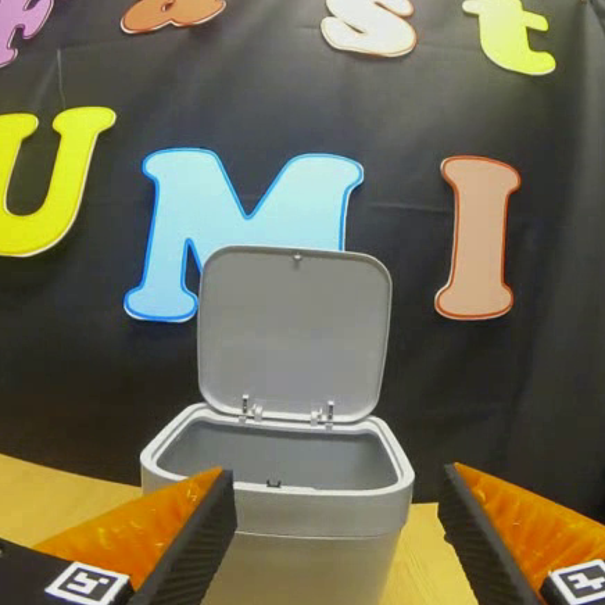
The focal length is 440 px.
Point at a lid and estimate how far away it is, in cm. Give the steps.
Position in the image: (293, 301)
Edges: (198, 328), (386, 339)
Apparent span = sqrt((386 - 198)^2 + (339 - 328)^2) = 188 px
True span ≈ 19.9 cm
Distance from the camera = focal length * true span / apparent span = 440 * 19.9 / 188 = 46.6 cm
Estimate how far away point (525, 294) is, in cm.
75.0
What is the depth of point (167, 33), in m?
0.69
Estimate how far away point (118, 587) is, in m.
0.06
